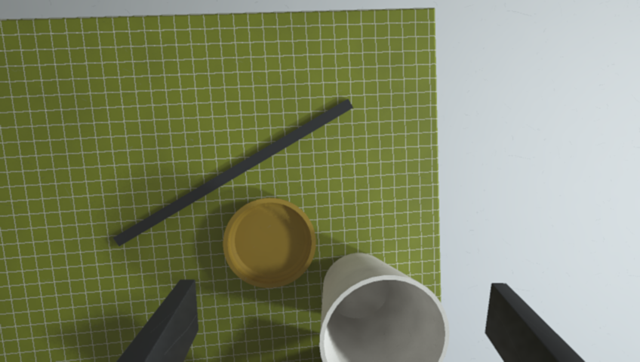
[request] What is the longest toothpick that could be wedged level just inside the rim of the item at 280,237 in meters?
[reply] approx. 0.071 m
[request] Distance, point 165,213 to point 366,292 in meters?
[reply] approx. 0.191 m
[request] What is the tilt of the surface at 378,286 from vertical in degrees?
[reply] approx. 90°
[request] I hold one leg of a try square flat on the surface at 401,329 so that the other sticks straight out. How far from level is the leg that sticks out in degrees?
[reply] approx. 8°
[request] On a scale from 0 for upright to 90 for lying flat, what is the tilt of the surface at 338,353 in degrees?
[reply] approx. 8°
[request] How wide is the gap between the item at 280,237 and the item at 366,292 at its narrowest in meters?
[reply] approx. 0.019 m
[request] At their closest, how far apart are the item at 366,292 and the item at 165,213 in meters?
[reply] approx. 0.110 m
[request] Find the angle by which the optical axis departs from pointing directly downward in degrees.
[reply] approx. 9°
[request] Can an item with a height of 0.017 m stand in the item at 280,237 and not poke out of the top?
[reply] no
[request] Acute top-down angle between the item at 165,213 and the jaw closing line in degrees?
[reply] approx. 31°
